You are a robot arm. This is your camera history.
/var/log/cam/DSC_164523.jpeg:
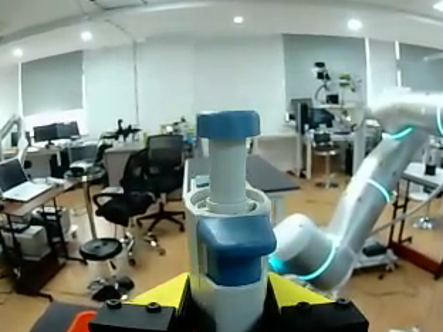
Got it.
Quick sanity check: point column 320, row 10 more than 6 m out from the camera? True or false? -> false
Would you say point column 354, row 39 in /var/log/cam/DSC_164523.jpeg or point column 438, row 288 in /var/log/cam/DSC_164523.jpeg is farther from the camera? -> point column 354, row 39 in /var/log/cam/DSC_164523.jpeg
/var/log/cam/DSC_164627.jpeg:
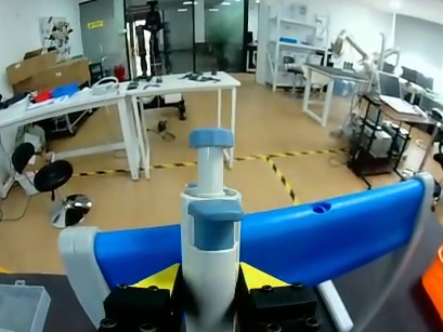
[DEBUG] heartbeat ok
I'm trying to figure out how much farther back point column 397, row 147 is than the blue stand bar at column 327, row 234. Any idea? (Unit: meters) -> 1.9
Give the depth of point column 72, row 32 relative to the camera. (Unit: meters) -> 3.6
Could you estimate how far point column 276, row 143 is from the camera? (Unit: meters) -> 2.4
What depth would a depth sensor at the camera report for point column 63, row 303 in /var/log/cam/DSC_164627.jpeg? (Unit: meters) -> 0.3
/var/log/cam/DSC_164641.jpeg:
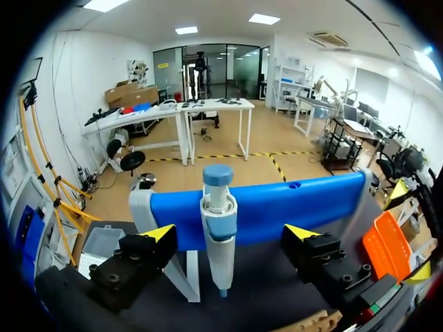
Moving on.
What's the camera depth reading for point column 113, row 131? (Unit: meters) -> 2.1
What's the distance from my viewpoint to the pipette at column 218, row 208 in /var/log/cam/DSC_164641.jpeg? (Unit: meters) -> 0.1
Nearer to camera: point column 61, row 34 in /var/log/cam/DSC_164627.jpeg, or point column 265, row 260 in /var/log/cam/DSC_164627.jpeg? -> point column 265, row 260 in /var/log/cam/DSC_164627.jpeg
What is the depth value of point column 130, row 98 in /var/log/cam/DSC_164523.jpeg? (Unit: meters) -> 5.1
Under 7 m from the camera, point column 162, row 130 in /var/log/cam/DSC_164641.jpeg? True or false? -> true
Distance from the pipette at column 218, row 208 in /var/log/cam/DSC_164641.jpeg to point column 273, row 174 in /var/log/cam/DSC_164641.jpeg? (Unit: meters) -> 1.7
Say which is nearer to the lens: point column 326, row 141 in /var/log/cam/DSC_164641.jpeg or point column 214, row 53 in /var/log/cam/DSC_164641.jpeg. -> point column 326, row 141 in /var/log/cam/DSC_164641.jpeg
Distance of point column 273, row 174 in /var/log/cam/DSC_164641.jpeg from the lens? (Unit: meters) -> 1.8
